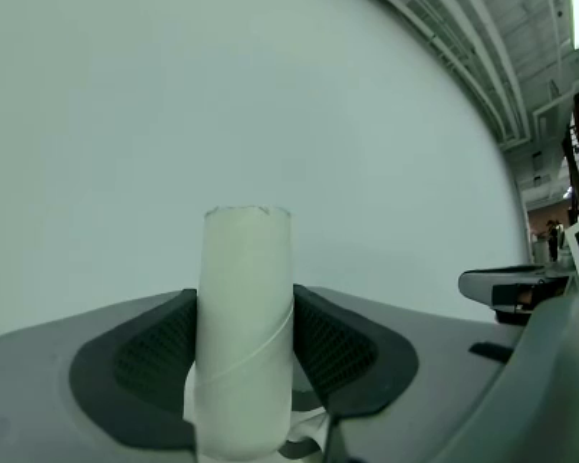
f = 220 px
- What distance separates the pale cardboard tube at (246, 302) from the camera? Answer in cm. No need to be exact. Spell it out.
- ten centimetres
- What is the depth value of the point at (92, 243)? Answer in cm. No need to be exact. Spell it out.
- fifteen centimetres
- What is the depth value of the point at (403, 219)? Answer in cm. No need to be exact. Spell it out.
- forty-two centimetres
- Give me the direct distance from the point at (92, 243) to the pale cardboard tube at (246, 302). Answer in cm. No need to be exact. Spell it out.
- sixteen centimetres
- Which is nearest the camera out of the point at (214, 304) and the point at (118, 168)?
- the point at (214, 304)
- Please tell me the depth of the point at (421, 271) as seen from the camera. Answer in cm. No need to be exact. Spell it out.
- forty-five centimetres
